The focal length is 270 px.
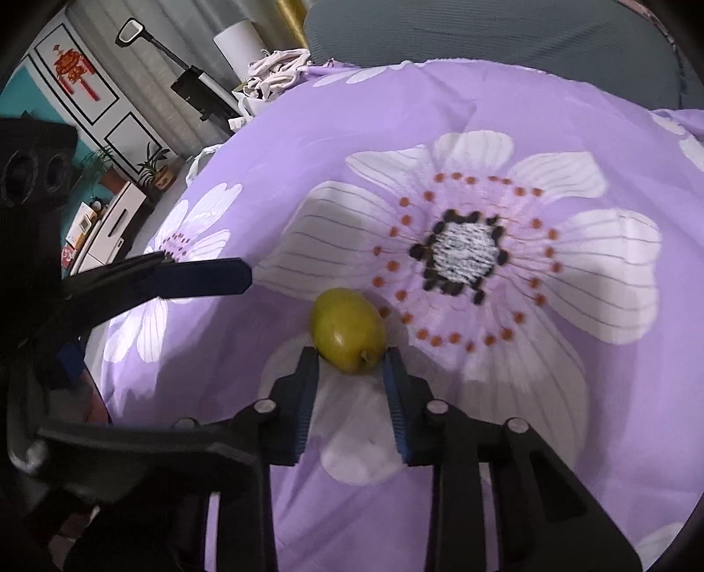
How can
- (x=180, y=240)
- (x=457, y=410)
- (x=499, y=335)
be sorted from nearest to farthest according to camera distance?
(x=457, y=410) → (x=499, y=335) → (x=180, y=240)

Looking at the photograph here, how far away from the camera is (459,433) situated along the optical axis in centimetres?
6.4

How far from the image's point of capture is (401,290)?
5.64 inches

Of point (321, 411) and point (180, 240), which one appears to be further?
point (180, 240)

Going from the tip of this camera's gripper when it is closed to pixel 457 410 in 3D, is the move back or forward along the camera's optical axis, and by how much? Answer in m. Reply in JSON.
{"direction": "back", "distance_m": 0.055}

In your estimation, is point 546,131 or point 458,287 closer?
point 458,287

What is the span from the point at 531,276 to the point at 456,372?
0.199ft

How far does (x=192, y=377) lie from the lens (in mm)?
155

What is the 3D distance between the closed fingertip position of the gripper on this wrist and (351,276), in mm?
49

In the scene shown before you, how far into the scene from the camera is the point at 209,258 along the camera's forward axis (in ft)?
0.71

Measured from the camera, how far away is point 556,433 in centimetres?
8.4

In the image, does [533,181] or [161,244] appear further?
[161,244]

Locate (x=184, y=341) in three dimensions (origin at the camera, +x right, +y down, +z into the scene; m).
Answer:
(-0.132, 0.042, 0.178)

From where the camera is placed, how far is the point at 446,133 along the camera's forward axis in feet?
0.57

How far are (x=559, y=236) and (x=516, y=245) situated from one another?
2.5cm

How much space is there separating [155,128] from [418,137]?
2455 mm

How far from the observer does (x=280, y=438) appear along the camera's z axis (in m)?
0.07

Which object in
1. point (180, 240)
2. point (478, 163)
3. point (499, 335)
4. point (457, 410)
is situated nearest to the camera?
point (457, 410)

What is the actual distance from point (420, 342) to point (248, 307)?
3.73 inches

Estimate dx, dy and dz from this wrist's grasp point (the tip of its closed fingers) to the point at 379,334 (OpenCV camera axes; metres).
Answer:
(0.011, -0.015, -0.004)

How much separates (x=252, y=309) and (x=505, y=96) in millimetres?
316

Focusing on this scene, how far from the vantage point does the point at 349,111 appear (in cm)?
26.9

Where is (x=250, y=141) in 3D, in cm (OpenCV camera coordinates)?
(-15.1, -21.4, 33.3)

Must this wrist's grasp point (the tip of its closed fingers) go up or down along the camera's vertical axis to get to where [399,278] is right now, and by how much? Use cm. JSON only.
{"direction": "up", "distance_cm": 4.1}

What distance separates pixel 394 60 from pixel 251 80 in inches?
13.70

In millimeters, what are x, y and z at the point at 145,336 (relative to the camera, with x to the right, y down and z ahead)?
(-211, 49, 210)

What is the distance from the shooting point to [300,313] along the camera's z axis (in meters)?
0.14
